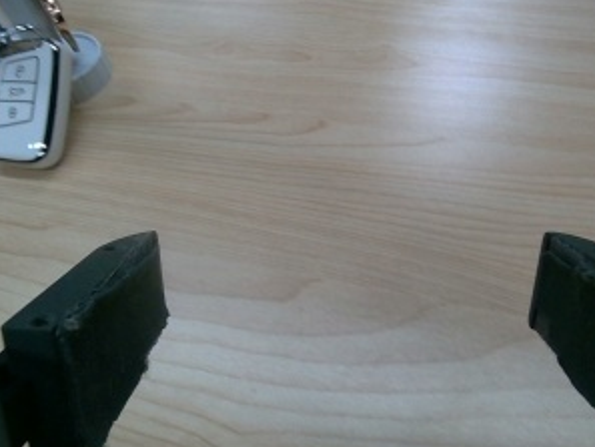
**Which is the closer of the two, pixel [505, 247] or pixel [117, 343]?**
Going with pixel [117, 343].

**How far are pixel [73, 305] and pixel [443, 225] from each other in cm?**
Looks like 16.8cm.

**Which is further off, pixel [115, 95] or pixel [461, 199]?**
Pixel [115, 95].

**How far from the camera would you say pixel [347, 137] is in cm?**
23.6cm.

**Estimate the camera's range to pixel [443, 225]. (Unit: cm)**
20.0cm from the camera.

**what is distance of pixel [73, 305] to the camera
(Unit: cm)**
It's roughly 6.7cm from the lens.

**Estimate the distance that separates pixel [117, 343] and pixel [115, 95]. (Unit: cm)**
My estimate is 23.5cm.

